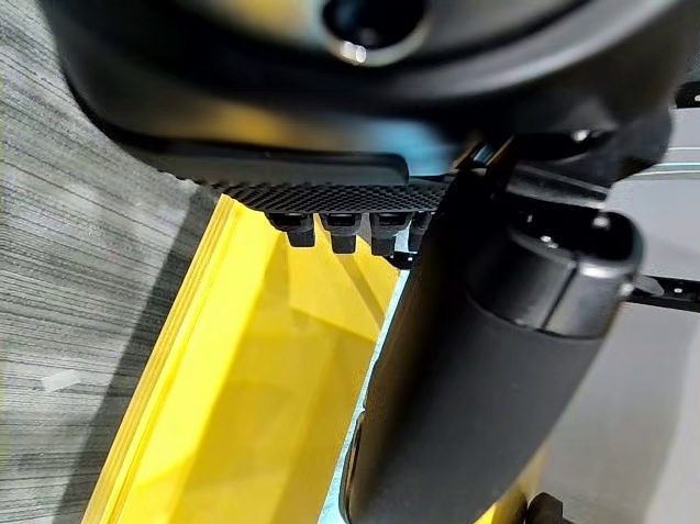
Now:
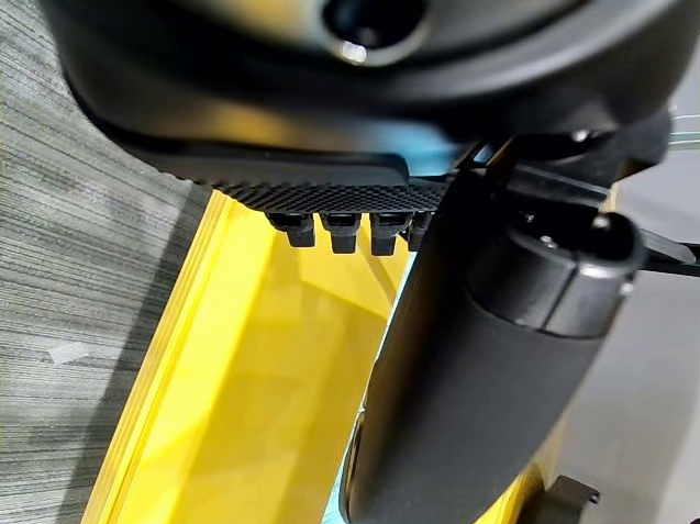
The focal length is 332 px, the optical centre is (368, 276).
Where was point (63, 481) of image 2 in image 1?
[51, 508]
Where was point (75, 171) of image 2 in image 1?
[72, 205]
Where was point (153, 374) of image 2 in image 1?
[144, 403]
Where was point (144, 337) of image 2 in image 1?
[135, 363]
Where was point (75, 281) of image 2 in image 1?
[69, 310]
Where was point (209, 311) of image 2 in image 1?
[200, 340]
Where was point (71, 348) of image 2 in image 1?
[64, 376]
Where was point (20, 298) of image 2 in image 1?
[14, 328]
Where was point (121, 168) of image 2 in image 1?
[117, 201]
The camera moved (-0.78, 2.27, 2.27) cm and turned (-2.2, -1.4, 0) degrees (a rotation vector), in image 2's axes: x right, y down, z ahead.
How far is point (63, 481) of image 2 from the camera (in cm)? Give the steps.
Same point in image 1: (51, 508)
Lens distortion: too large to triangulate
Estimated depth ≈ 47.3 cm
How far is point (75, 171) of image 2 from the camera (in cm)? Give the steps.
Same point in image 1: (72, 205)
Lens distortion: small
Corrected for the turn = (72, 205) rotated by (2.2, 1.4, 0) degrees = (84, 193)
Shift in y = 193 - 171 = 22 px
Pixels from centre = 193 - 276 = -83 px
Depth = (focal length * move down - pixels from centre * move ahead) / shift = (332 * 2.27 - (-83) * 2.27) / 22 = (753.64 - (-188.41)) / 22 = 942.05 / 22 = 42.8 cm
